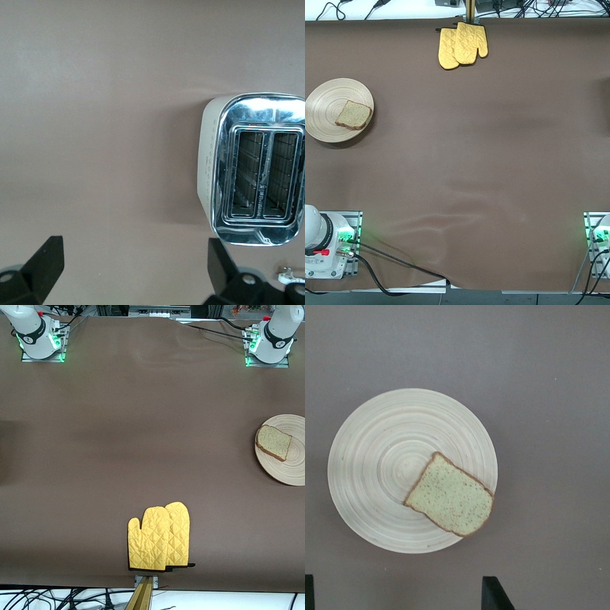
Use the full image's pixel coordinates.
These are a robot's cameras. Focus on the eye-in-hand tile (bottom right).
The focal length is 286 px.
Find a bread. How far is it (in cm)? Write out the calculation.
Location: (448, 495)
Opposite edges: (419, 477), (486, 520)
Size in pixels = √((486 − 419)² + (520 − 477)²) = 80 px
Actual size ≈ 14.1 cm
Distance from the camera = focal length × actual size / size in pixels = 286 × 14.1 / 80 = 50.4 cm
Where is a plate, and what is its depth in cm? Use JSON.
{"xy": [372, 478], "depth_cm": 52.8}
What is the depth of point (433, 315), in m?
0.481
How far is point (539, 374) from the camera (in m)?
0.509
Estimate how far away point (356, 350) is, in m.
0.490
